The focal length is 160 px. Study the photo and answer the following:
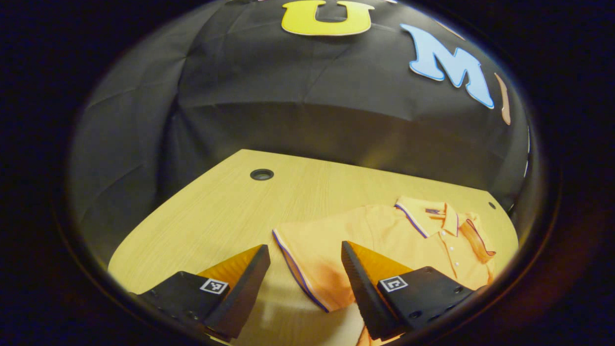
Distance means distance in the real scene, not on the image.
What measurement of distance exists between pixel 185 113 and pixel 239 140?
1.114 feet

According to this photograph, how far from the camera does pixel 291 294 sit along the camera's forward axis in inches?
4.51

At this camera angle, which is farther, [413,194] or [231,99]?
[231,99]

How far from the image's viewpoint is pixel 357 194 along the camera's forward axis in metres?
0.31

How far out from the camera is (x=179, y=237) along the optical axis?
148mm

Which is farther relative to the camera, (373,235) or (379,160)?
(379,160)

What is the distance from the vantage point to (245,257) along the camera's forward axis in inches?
4.14

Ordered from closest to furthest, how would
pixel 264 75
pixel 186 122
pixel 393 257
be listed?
pixel 393 257
pixel 264 75
pixel 186 122

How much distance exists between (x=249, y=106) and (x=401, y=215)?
20.52 inches

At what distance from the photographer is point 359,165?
45.7cm

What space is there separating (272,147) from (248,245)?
0.37 meters

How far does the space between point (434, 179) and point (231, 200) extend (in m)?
0.60

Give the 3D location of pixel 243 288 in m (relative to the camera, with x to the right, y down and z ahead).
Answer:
(-0.037, 0.077, 0.062)

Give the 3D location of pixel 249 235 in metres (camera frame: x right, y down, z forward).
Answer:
(-0.077, 0.095, 0.185)

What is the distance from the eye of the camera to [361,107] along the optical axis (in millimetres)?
378

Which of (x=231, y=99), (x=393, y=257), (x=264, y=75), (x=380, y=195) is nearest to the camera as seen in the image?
(x=393, y=257)

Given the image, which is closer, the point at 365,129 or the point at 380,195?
the point at 380,195

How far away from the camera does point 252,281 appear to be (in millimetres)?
79

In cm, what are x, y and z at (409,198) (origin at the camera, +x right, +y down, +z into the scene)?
(22.9, 6.4, 29.9)

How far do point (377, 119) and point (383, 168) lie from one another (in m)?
0.17

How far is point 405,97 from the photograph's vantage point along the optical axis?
0.33 meters

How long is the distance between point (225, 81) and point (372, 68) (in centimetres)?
47.1

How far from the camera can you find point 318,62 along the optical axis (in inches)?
13.45
